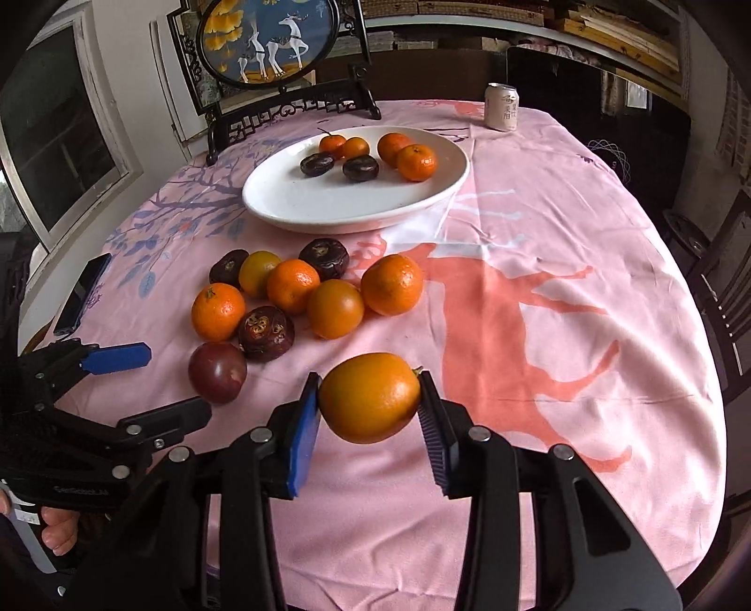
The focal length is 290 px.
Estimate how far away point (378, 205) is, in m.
0.27
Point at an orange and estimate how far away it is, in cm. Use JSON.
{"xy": [369, 397], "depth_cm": 9.9}
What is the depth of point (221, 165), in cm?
47.2
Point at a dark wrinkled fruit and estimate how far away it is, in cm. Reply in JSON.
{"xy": [267, 329], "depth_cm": 17.7}
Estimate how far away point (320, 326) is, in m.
0.17
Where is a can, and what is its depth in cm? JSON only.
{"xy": [501, 98], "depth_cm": 36.8}
